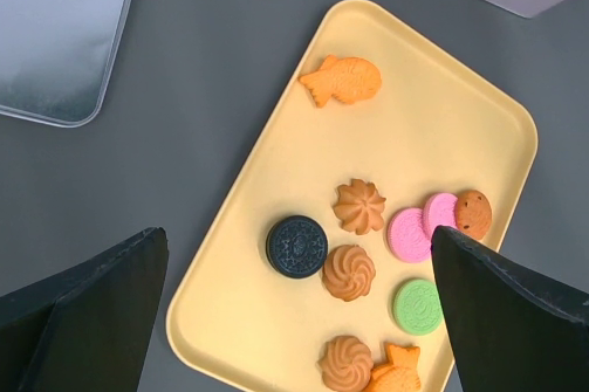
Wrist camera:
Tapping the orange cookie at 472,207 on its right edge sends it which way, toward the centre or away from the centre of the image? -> toward the centre
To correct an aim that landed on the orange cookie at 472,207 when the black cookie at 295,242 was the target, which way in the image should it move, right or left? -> left
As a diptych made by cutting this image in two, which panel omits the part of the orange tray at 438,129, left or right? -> left
